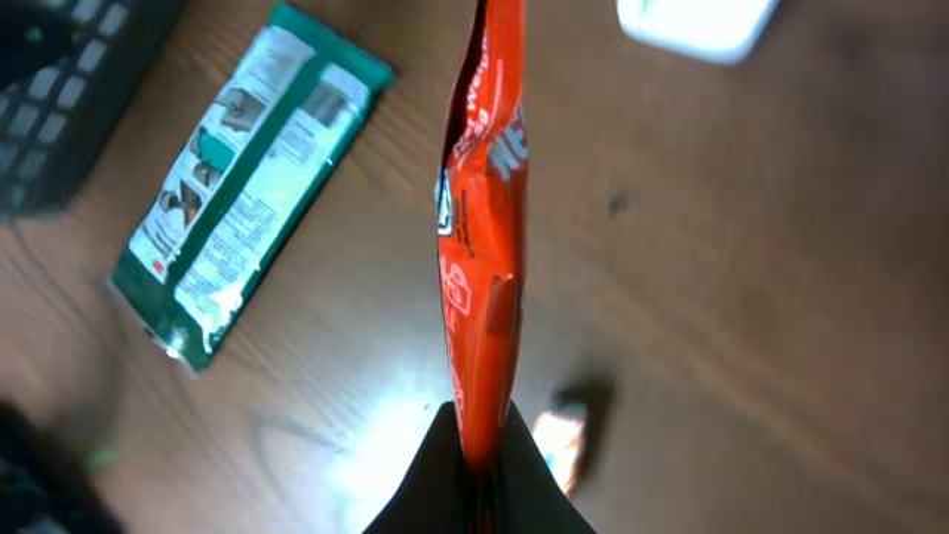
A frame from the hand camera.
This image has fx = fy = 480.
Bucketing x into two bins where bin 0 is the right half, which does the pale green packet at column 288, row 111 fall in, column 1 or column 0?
column 1

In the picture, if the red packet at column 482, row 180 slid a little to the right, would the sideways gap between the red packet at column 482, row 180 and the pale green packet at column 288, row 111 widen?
yes

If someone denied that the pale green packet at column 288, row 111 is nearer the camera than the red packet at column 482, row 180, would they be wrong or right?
right

